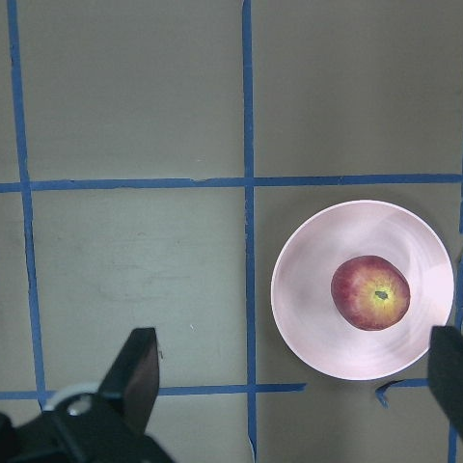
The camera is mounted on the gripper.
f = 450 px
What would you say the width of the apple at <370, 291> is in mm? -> 73 mm
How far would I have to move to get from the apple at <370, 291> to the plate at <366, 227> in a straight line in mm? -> 87 mm
